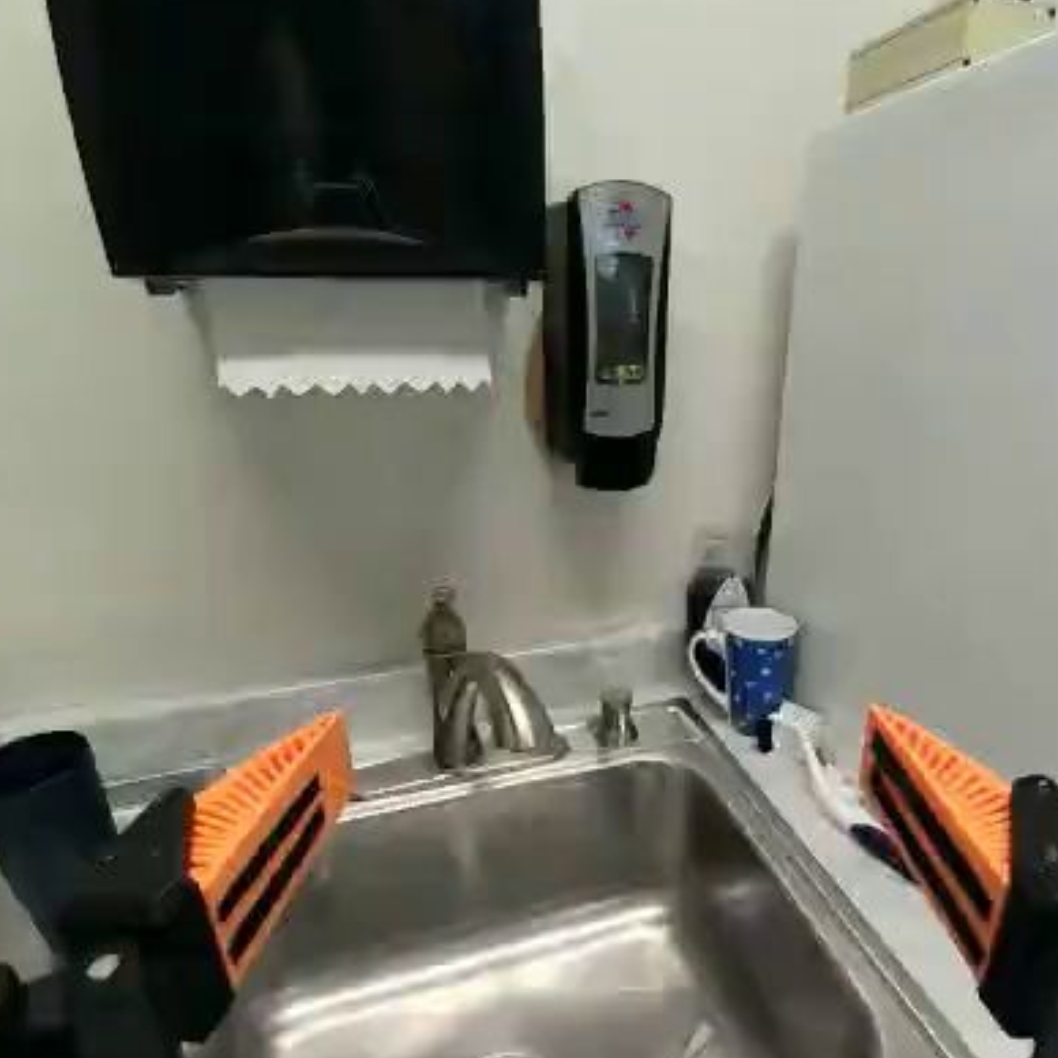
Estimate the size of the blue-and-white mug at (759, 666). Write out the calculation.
Physical size ≈ 12.1 cm
Edge pixels: (720, 621), (785, 697)
Apparent size = √((785 - 720)² + (697 - 621)²) = 100 px
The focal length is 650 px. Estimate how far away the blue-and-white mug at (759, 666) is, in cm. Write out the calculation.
Distance from the camera = focal length · physical size / apparent size = 650 · 12.1 / 100 = 78.7 cm
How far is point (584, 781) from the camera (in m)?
0.760
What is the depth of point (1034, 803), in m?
0.130
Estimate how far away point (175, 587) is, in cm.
70.1
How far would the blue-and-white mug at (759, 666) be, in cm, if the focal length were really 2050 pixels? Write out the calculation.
Distance from the camera = focal length · physical size / apparent size = 2050 · 12.1 / 100 = 248.1 cm
